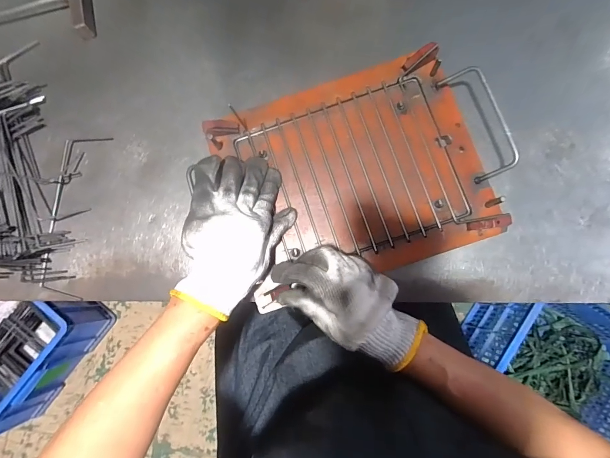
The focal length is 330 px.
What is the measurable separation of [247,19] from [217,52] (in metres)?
0.064

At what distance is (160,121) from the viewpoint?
443mm

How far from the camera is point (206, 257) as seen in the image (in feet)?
1.111

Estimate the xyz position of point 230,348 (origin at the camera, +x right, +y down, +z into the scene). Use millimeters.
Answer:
(-116, 187, 520)

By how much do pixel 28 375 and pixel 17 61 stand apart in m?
0.823

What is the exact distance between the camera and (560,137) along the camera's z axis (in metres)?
0.408

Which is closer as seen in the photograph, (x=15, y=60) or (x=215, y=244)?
(x=215, y=244)

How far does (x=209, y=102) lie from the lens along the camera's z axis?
44.5cm

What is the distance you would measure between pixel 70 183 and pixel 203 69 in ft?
0.760

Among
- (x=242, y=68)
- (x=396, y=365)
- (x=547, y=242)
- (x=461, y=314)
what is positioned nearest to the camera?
(x=396, y=365)

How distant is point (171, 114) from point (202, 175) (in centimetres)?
13.4

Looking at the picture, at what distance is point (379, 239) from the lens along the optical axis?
0.398 m

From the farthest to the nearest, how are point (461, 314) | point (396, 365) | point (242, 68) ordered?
point (461, 314)
point (242, 68)
point (396, 365)

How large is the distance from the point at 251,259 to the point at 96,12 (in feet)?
1.406

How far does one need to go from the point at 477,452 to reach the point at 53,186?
542 mm

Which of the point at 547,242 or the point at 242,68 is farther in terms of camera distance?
the point at 242,68

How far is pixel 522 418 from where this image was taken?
0.982 feet

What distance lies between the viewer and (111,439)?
0.274 m

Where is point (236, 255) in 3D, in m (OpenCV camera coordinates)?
(-0.070, 0.027, 0.340)

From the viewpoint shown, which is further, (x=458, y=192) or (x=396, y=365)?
(x=458, y=192)

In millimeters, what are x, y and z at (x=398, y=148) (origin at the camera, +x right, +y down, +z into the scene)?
(114, -99, 408)

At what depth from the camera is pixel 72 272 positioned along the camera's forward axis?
426mm

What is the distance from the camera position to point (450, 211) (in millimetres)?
396
